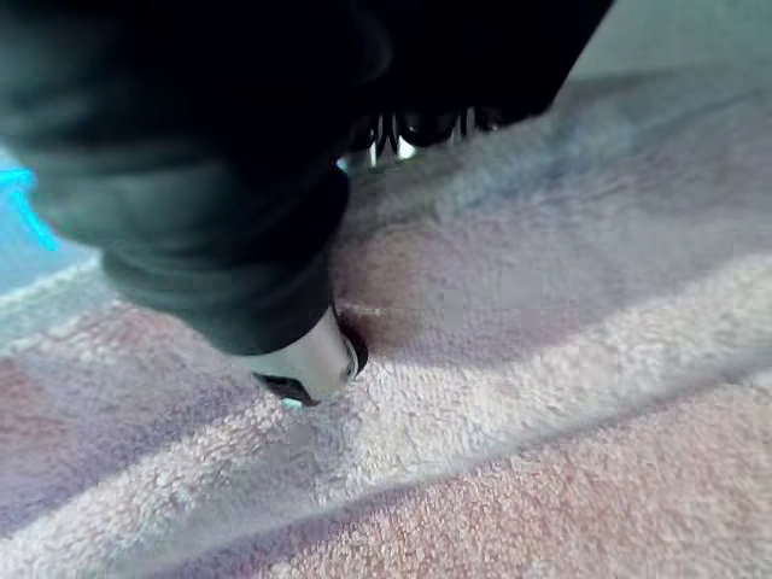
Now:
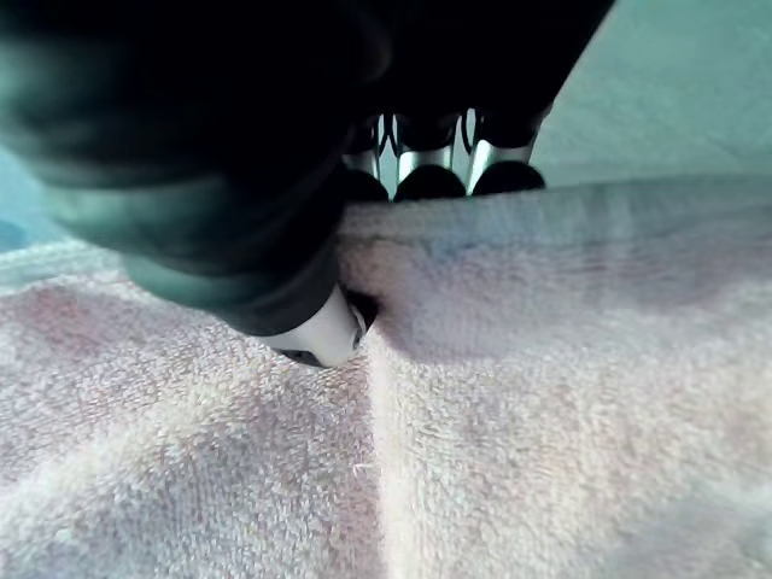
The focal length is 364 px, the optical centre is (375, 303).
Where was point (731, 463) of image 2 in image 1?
out of view
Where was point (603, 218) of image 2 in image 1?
moved
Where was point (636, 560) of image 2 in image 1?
out of view
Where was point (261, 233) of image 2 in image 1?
on the gripper
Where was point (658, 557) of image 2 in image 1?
out of view
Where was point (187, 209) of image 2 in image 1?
on the gripper
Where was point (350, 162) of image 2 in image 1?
moved
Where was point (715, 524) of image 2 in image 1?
out of view
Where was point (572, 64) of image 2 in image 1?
on the gripper
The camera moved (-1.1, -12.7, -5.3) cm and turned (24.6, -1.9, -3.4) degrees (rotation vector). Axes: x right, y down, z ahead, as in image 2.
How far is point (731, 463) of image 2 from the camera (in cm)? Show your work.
Match in image 1: out of view, so can't triangulate
Depth by eye ≈ 14.1 cm
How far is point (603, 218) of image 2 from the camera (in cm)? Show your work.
Match in image 1: it moved, so can't triangulate
Depth by eye ≈ 13.5 cm
